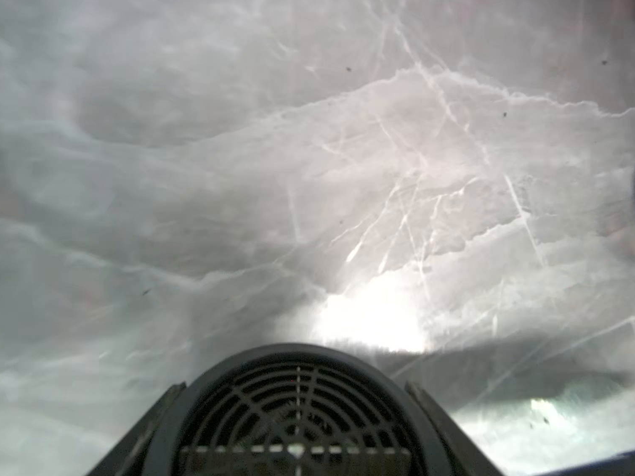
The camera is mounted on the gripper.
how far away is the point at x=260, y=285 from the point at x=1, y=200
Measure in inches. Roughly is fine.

4 inches.

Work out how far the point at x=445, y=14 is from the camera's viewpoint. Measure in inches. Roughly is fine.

5 inches.

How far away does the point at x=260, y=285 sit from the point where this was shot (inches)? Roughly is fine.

5 inches.

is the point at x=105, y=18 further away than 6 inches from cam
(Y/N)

N.

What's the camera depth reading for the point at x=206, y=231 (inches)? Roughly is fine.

5 inches.

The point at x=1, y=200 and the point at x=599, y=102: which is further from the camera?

The point at x=599, y=102.

